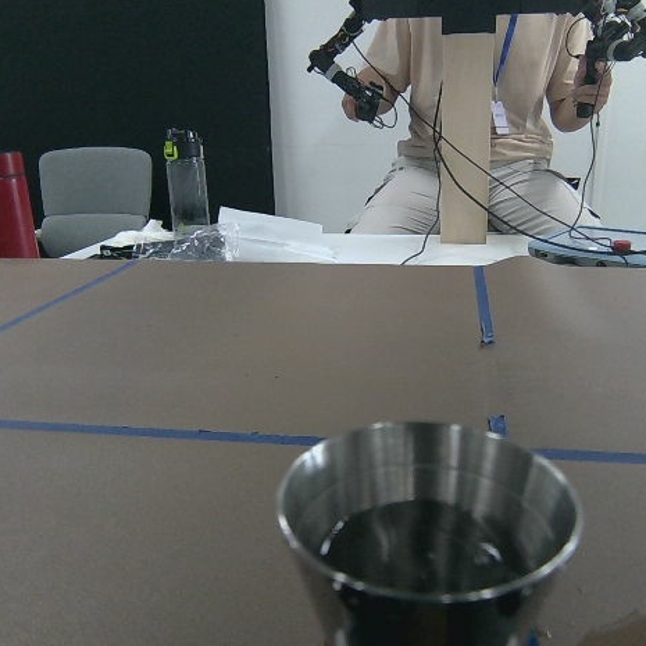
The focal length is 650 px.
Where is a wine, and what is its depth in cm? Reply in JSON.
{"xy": [425, 550], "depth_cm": 12.1}
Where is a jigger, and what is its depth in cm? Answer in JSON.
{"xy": [425, 500], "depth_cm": 12.3}
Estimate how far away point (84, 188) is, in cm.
242.5
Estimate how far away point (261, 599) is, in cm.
24.3
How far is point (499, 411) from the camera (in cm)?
38.3
